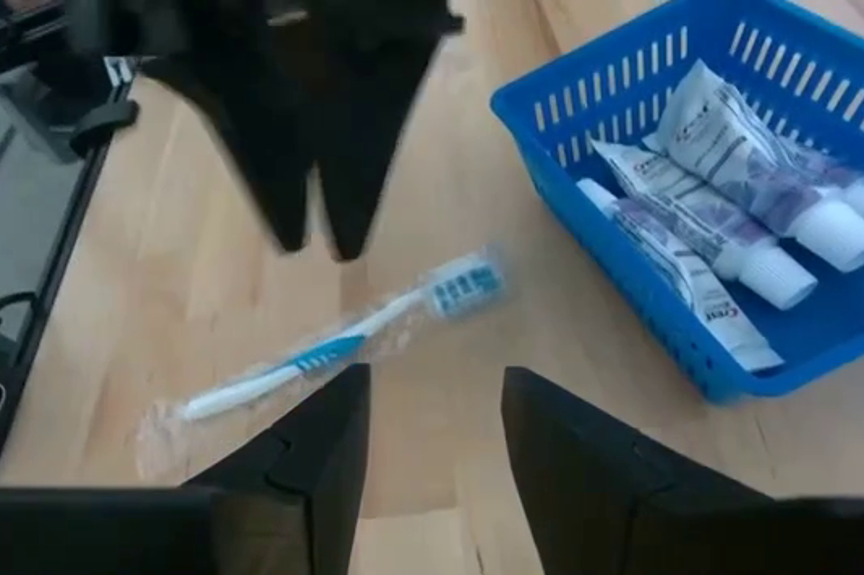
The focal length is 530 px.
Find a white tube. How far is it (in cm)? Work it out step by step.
Location: (678, 261)
Opposite edges: (619, 200), (770, 367)
Apparent size = √((770 − 619)² + (367 − 200)²) = 225 px
Real size ≈ 8.1 cm
Depth = focal length × real size / apparent size = 530 × 8.1 / 225 = 19.1 cm
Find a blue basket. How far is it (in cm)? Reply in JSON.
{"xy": [832, 89], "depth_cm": 19.0}
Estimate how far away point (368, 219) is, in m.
0.168
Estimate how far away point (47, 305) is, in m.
0.325
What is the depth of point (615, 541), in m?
0.064
